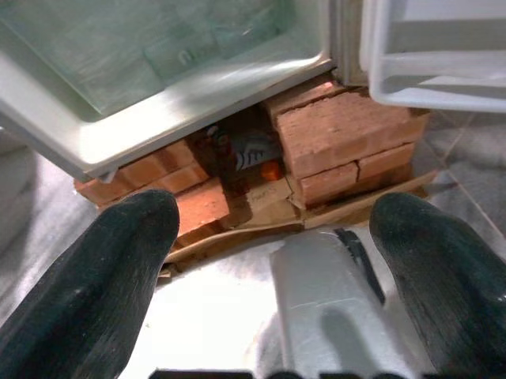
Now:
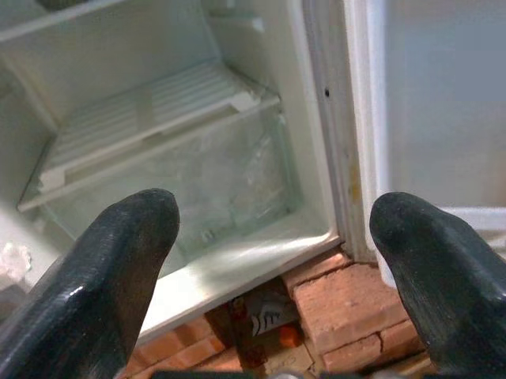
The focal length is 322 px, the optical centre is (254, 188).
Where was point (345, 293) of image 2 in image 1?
[329, 120]
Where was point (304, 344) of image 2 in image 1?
[285, 178]
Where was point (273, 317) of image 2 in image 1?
[257, 154]
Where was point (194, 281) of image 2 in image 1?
[170, 105]
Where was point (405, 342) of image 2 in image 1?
[382, 173]
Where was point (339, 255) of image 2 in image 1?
[329, 83]
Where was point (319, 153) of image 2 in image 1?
out of view
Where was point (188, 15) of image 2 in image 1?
out of view
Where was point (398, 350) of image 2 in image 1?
[373, 181]
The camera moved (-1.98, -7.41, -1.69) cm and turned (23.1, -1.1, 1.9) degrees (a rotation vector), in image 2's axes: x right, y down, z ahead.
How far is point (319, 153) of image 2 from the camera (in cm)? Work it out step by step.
Match in image 1: out of view, so can't triangulate
Depth ≈ 43.4 cm
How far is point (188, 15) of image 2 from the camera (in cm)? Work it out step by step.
Match in image 1: out of view, so can't triangulate
Depth ≈ 59.7 cm
